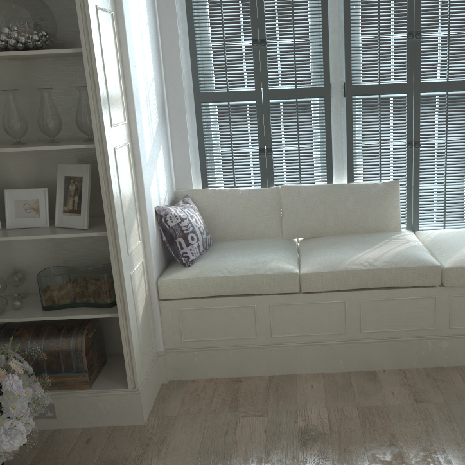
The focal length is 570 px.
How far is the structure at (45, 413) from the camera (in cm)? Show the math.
Edge pixels: (34, 417), (56, 417)
Real size ≈ 10.9 cm
Size in pixels = 56 - 34 = 22 px
Depth = focal length * real size / size in pixels = 570 * 10.9 / 22 = 282.4 cm
